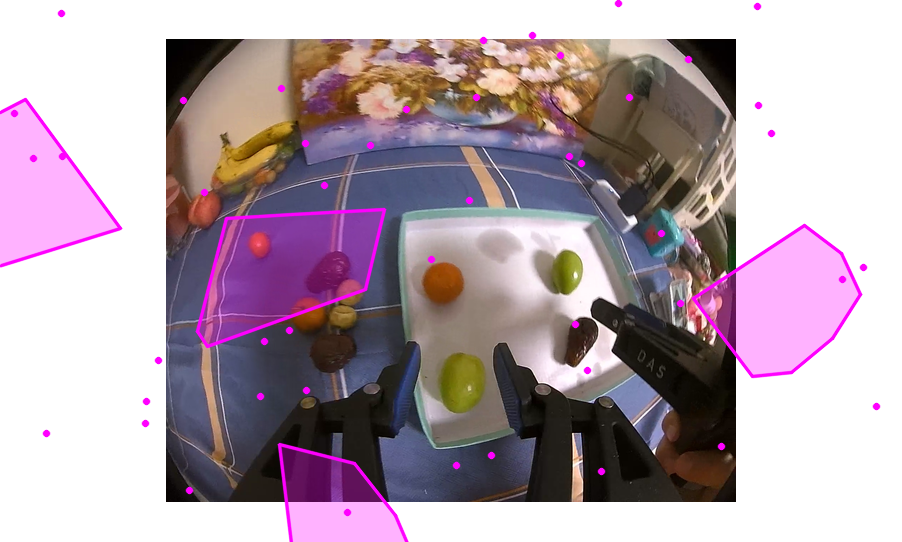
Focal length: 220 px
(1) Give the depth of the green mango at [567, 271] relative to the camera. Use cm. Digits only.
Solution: 22
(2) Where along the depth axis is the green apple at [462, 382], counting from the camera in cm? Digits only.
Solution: 15
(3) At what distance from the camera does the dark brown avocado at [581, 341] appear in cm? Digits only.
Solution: 19
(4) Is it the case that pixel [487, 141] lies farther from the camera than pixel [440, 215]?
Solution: Yes
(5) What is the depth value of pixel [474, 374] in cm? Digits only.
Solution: 16
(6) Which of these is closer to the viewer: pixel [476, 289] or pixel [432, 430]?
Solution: pixel [432, 430]
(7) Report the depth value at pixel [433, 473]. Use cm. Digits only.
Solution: 15
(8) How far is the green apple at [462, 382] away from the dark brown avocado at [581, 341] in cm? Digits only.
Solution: 13
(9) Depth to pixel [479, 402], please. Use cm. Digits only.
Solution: 18
